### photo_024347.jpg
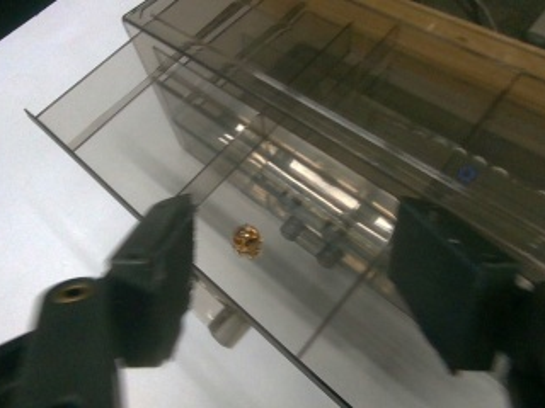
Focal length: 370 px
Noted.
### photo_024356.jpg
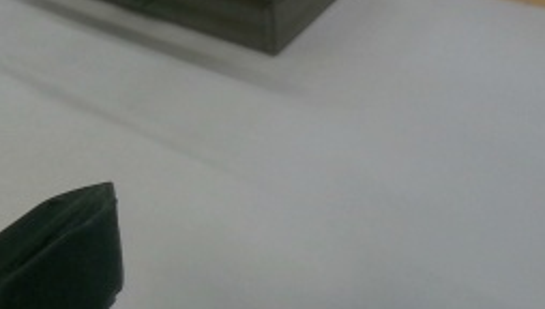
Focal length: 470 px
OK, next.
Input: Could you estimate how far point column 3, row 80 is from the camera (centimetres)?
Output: ~30.6 cm.
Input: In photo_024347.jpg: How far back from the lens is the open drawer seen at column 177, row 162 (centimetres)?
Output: ~25.9 cm.
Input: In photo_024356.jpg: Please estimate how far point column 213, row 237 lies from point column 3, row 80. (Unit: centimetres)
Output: ~19.0 cm.
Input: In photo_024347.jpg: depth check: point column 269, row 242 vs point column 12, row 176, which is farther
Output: Point column 12, row 176.
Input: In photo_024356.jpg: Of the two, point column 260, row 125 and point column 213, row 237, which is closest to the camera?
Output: Point column 213, row 237.
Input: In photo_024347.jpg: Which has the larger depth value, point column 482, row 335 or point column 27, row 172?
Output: Point column 27, row 172.
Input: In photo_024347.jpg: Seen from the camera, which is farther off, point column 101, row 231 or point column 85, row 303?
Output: Point column 101, row 231.
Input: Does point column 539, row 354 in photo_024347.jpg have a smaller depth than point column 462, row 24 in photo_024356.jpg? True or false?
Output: True.
